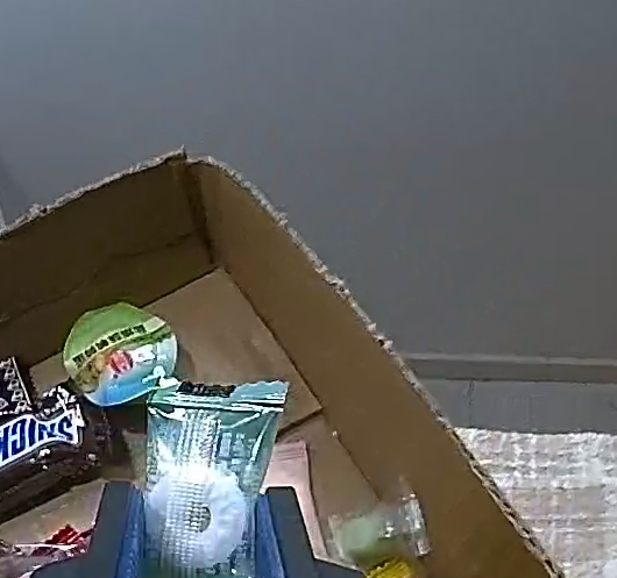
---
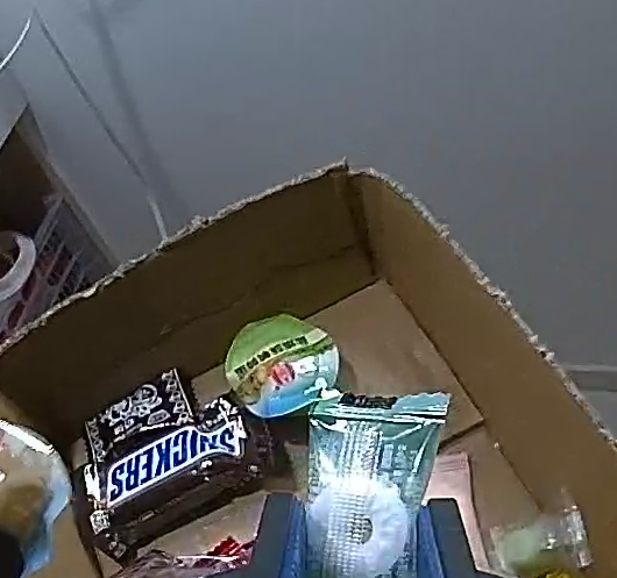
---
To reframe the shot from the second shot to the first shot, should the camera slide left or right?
right
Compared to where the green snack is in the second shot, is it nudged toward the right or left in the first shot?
left
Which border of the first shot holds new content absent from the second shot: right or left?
right
